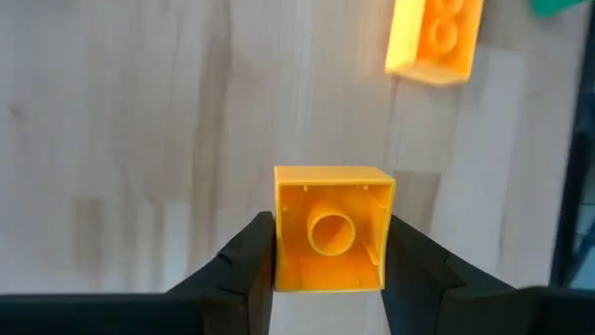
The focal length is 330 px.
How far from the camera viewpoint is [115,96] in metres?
0.12

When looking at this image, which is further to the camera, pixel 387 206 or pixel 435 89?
pixel 435 89

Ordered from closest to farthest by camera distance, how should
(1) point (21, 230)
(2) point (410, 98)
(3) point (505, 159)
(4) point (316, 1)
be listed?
(1) point (21, 230)
(4) point (316, 1)
(2) point (410, 98)
(3) point (505, 159)

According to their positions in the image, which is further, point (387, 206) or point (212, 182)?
point (212, 182)

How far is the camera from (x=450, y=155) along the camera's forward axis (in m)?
0.17

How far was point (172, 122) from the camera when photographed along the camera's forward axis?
0.13 meters

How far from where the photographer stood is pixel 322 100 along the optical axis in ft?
0.48

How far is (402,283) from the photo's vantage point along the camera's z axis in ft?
0.26

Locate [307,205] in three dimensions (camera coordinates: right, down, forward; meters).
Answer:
(0.003, 0.010, 0.089)

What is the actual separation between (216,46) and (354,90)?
0.06 meters

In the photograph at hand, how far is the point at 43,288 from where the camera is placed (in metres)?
0.12

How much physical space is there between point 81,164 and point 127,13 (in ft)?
0.18

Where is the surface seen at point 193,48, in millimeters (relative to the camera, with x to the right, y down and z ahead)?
(-39, -45, 126)

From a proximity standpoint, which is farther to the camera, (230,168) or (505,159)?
(505,159)

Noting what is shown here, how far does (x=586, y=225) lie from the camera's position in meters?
0.22

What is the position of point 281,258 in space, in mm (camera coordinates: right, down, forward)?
(-4, 24, 88)

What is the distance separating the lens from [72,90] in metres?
0.11

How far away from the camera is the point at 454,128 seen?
174 millimetres

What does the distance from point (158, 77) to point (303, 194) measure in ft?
0.24

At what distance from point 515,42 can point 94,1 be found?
0.665 ft

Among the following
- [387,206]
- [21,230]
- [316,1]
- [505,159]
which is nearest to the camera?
[387,206]

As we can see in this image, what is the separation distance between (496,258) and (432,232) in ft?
0.17
